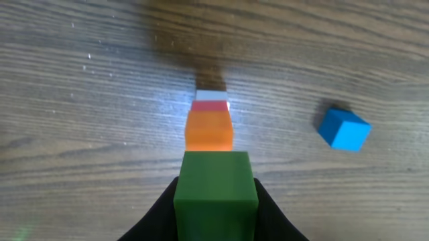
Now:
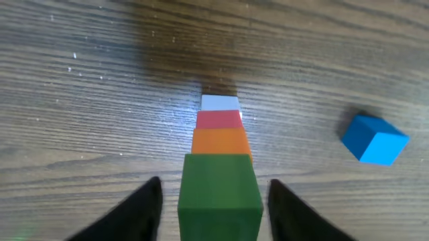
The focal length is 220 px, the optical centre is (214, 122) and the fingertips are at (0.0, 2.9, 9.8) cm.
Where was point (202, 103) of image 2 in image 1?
[196, 97]
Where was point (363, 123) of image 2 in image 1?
[336, 115]
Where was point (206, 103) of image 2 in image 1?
[199, 97]
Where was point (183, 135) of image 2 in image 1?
[180, 126]
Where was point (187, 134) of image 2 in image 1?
[183, 125]
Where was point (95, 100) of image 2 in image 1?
[104, 95]
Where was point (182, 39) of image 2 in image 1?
[179, 43]
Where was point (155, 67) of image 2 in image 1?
[157, 66]
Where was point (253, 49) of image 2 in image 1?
[239, 51]
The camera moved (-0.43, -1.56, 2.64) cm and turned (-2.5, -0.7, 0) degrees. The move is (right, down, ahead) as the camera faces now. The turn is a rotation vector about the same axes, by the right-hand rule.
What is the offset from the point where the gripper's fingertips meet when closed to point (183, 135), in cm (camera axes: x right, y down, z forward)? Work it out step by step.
Match in image 1: (180, 126)
Lens distortion: small
Without the rotation = (180, 126) rotated by (2.5, 0.7, 0) degrees = (183, 116)
Shift in y = 116 - 135 = -19 px
Pixels from centre = 116 - 122 = -6 px
Depth = (focal length * move down - pixels from centre * move ahead) / shift = (220 * (-1.56) - (-6) * 2.64) / (-19) = (-343.2 - (-15.84)) / (-19) = -327.36 / (-19) = 17.2 cm
Right of the camera = (x - centre x) * depth / focal length = (183 - 214) * 17.2 / 220 = -2.4 cm
Down from the camera = (y - centre y) * depth / focal length = (135 - 122) * 17.2 / 220 = 1.0 cm
Offset = (right, down, depth) - fingertips = (-2.4, 1.0, 17.2) - (0.0, 2.9, 9.8) = (-2.4, -1.9, 7.4) cm
Would the fingertips close on that exact spot? no
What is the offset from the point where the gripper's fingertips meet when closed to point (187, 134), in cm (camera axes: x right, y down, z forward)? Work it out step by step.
Match in image 1: (183, 125)
Lens distortion: small
Without the rotation = (183, 125) rotated by (2.5, 0.7, 0) degrees = (186, 115)
Shift in y = 115 - 134 = -19 px
Pixels from centre = 115 - 122 = -7 px
Depth = (focal length * move down - pixels from centre * move ahead) / shift = (220 * (-1.56) - (-7) * 2.64) / (-19) = (-343.2 - (-18.48)) / (-19) = -324.72 / (-19) = 17.1 cm
Right of the camera = (x - centre x) * depth / focal length = (187 - 214) * 17.1 / 220 = -2.1 cm
Down from the camera = (y - centre y) * depth / focal length = (134 - 122) * 17.1 / 220 = 0.9 cm
Offset = (right, down, depth) - fingertips = (-2.1, 0.9, 17.1) - (0.0, 2.9, 9.8) = (-2.1, -2.0, 7.3) cm
Would the fingertips close on that exact spot? no
